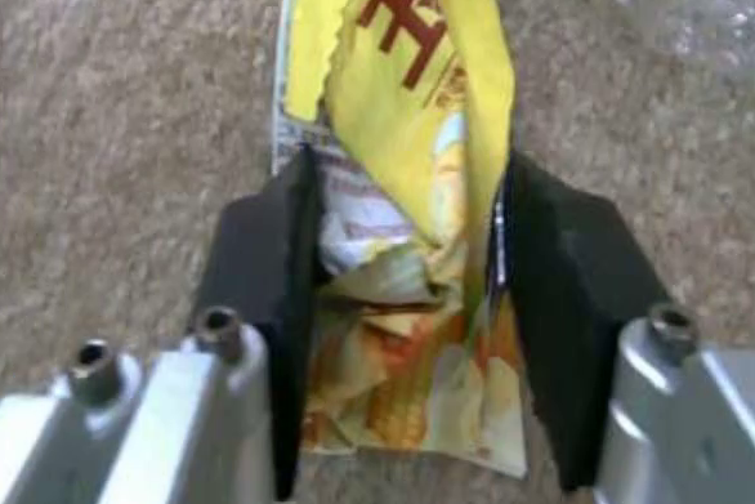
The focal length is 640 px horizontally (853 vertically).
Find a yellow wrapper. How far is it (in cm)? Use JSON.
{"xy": [394, 65], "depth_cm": 13.1}
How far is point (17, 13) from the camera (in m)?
0.144
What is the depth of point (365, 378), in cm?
12.7
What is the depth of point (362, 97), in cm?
13.1
